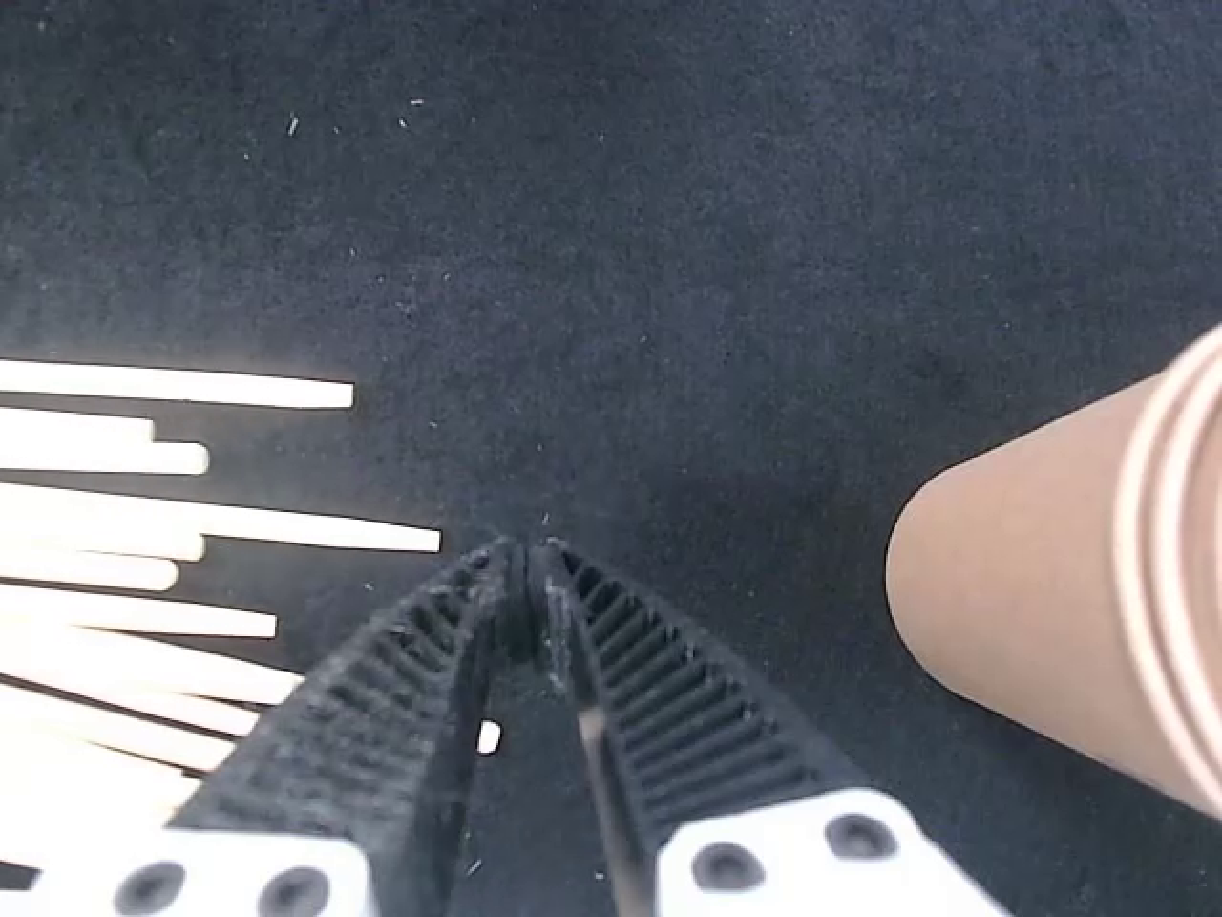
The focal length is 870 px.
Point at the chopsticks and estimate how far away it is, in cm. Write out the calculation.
Pixel: (115, 461)
Endpoints: (102, 472), (106, 415)
Size in pixels = √((106 - 102)² + (472 - 415)²) = 57 px
Actual size ≈ 1.1 cm
Depth = focal length × actual size / size in pixels = 870 × 1.1 / 57 = 16.8 cm
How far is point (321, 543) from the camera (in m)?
0.168
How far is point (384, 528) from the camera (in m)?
0.169
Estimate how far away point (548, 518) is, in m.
0.172
